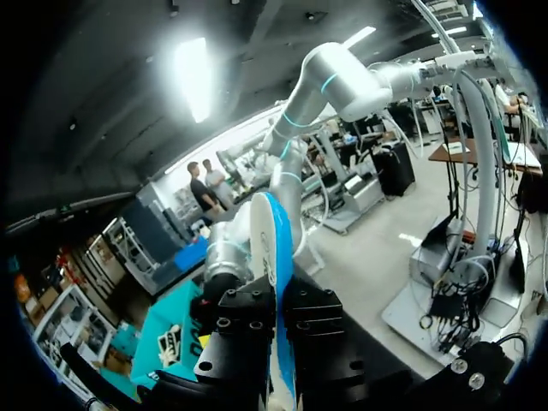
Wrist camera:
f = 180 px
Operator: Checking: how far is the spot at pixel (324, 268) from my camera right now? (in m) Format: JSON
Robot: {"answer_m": 1.57}
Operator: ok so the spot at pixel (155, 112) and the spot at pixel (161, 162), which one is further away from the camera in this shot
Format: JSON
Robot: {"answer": "spot at pixel (161, 162)"}
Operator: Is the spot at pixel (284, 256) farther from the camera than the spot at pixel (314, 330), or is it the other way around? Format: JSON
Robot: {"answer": "spot at pixel (284, 256)"}
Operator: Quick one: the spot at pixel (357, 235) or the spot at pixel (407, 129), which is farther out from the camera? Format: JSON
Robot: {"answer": "spot at pixel (407, 129)"}
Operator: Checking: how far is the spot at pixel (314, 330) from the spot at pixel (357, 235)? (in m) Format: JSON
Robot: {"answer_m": 1.81}
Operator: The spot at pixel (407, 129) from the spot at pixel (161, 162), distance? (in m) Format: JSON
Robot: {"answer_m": 5.87}
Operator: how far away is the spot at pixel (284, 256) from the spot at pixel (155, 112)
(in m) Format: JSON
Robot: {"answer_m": 3.53}
